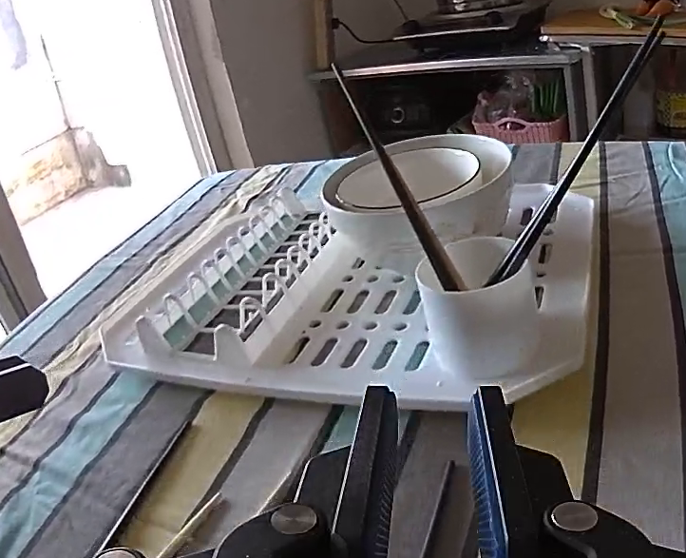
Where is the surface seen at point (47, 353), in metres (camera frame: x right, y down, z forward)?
(-0.289, 0.072, 0.513)

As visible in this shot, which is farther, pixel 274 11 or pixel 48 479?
pixel 274 11

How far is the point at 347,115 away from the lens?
5.516 ft

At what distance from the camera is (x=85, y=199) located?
3594mm

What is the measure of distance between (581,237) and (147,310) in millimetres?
374

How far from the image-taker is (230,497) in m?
0.314

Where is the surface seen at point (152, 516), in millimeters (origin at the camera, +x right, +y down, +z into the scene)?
(-116, 139, 313)

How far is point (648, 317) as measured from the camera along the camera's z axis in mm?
353

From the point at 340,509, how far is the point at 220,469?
0.273 metres

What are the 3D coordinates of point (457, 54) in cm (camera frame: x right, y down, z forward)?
(26.2, -53.3, 130.0)

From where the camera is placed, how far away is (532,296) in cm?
32.2

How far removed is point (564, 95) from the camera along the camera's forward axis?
1.247 meters

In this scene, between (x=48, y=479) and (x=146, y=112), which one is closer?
(x=48, y=479)

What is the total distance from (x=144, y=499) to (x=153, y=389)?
112 mm

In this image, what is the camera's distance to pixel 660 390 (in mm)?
296

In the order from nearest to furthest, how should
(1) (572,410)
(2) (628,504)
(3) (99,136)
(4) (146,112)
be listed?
(2) (628,504), (1) (572,410), (4) (146,112), (3) (99,136)

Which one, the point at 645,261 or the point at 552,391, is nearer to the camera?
the point at 552,391

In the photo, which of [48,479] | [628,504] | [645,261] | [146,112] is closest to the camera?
[628,504]

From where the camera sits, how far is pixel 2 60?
91.21 inches

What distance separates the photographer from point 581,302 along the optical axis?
355 millimetres

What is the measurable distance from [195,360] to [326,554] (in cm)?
36.6

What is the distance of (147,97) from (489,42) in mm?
910

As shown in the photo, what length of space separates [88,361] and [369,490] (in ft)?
1.500
